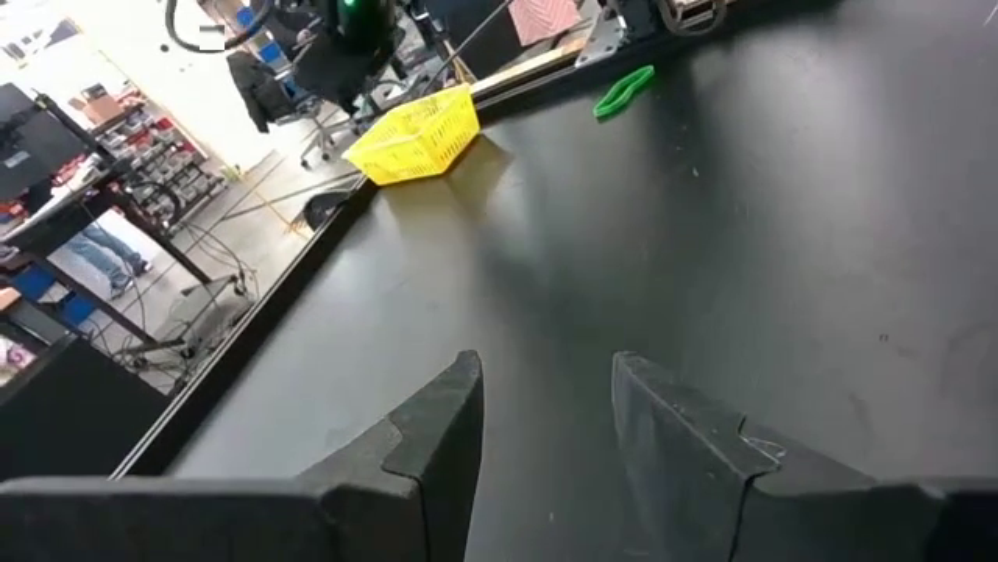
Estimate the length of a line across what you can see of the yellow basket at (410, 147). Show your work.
Physical size ≈ 16.6 cm
Edge pixels: (352, 163), (476, 120)
Size in the image = √((476 − 352)² + (163 − 120)²) = 131 px
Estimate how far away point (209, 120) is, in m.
4.03
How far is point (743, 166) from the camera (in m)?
0.33
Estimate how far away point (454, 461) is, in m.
0.07
